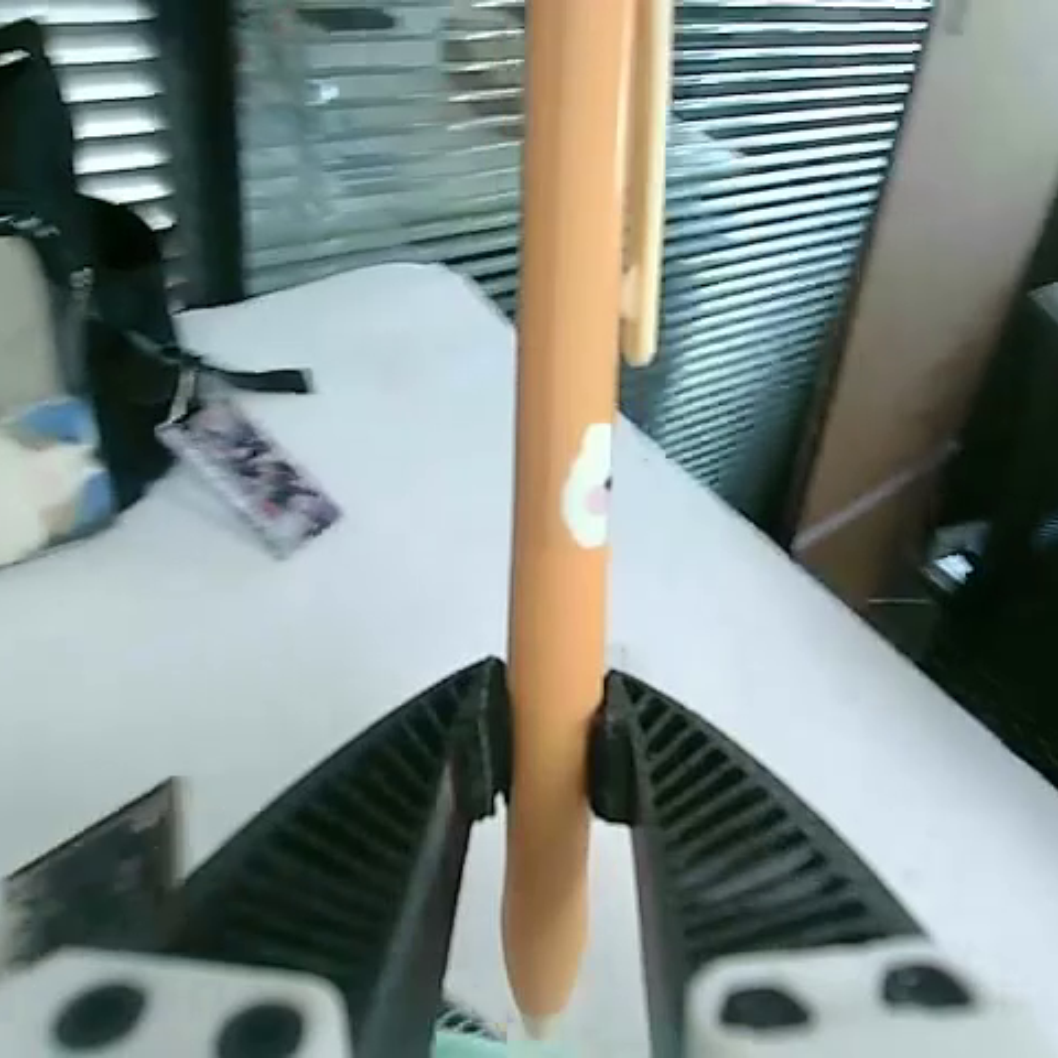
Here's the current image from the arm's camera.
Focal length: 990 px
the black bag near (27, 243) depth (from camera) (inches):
16.4
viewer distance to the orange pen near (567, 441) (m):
0.121
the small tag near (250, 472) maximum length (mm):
97
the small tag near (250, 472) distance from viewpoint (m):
0.557
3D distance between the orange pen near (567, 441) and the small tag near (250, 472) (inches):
18.8
